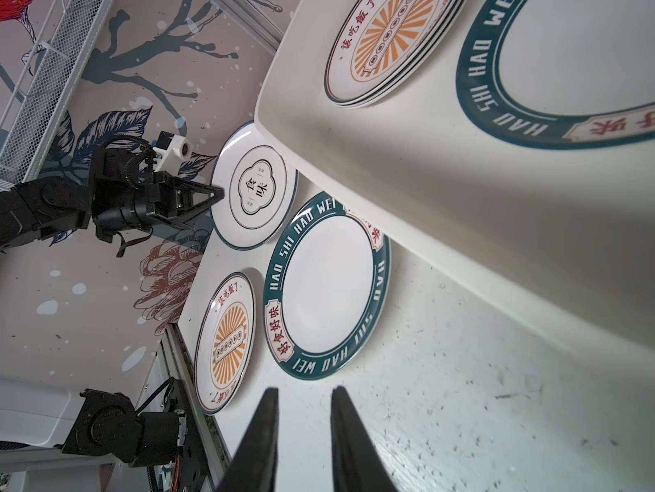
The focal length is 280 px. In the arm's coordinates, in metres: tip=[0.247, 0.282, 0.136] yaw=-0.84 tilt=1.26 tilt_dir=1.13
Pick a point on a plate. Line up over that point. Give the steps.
Plate: pixel (224, 344)
Spot straight below the gripper: (463, 416)
Offset right in the picture ~ -0.307 m
Offset up in the picture ~ 0.104 m
Picture right, in the arm's axes = (cos(yaw), sin(yaw)) = (cos(-0.84), sin(-0.84)) = (0.667, -0.745)
Picture up, in the arm's axes = (-sin(yaw), cos(yaw)) = (0.745, 0.667)
Move = offset right * picture right + offset up * picture up = -0.307 * (0.667, -0.745) + 0.104 * (0.745, 0.667) = (-0.127, 0.298) m
New position = tip + move = (0.247, 0.282) + (-0.127, 0.298) = (0.120, 0.580) m
Distance to move = sqrt((-0.127)**2 + 0.298**2) = 0.324 m
Lined up before the move (within 0.02 m)? 0.324 >= 0.02, so no
